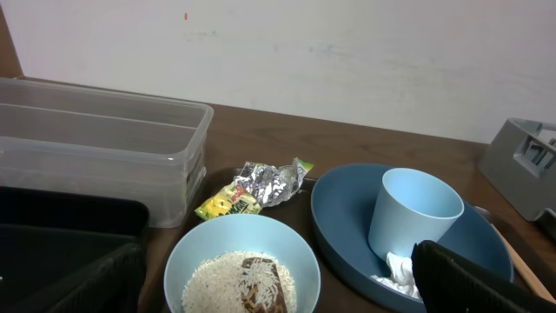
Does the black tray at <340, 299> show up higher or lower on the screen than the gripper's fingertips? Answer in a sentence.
The black tray at <340, 299> is lower in the image.
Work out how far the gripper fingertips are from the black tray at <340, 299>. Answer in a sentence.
The distance from the fingertips to the black tray at <340, 299> is 20.1 cm.
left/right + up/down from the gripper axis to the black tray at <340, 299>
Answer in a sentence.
Aligning the claw with the black tray at <340, 299> in the end effector's frame takes 5.7 cm right and 16.2 cm down.
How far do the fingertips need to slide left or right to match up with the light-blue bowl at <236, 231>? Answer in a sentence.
The horizontal offset in the image from the tool tip to the light-blue bowl at <236, 231> is 4.2 cm left.
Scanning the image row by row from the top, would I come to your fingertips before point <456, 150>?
No.
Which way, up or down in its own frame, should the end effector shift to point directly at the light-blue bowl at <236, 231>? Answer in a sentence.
In the gripper's frame, the vertical direction toward the light-blue bowl at <236, 231> is down.
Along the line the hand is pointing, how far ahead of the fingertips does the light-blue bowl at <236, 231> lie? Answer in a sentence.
To be level with the light-blue bowl at <236, 231>, the gripper must still advance 14.4 cm.
